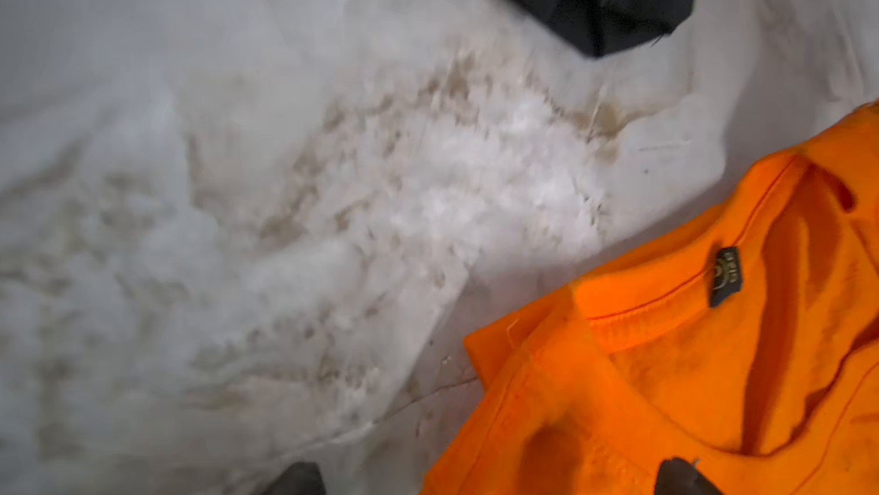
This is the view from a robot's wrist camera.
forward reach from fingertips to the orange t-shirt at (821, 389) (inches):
2.2
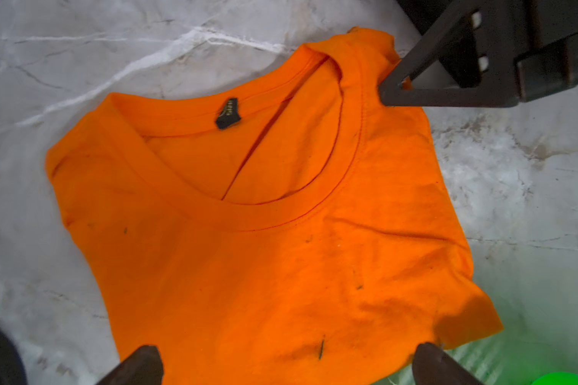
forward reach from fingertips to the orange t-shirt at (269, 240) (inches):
3.2
